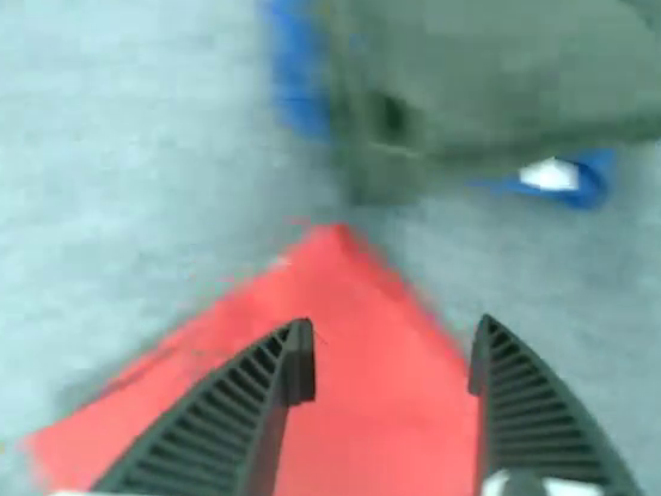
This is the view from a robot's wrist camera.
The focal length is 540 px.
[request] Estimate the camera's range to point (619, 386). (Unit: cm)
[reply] From the viewpoint of this photo, point (619, 386) is 24.0 cm away.
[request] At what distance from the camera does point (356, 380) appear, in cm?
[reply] Point (356, 380) is at a depth of 24.7 cm.
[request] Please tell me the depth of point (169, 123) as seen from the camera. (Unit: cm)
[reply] From where the picture was taken, point (169, 123) is about 28.7 cm away.
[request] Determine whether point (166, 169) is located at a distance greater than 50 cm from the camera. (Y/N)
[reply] N.
